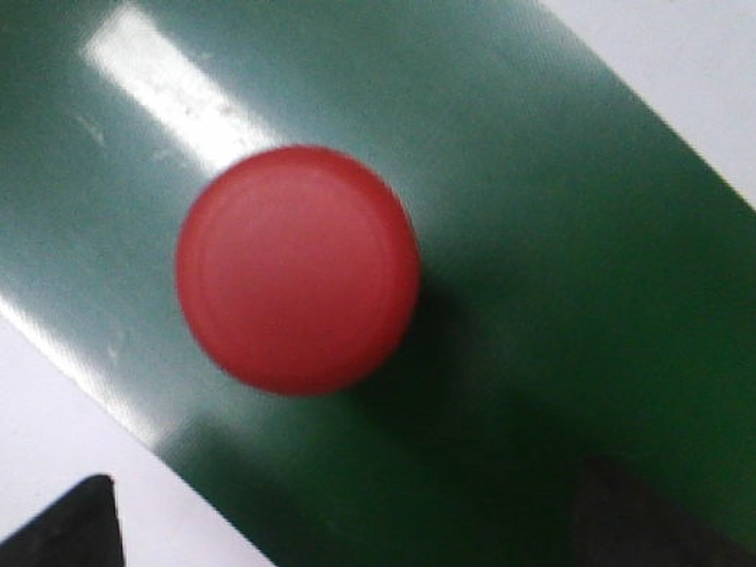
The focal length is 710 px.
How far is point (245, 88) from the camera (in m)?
0.18
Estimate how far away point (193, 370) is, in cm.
18.4
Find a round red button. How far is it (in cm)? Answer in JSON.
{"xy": [298, 255], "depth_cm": 9.5}
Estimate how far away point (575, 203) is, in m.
0.17
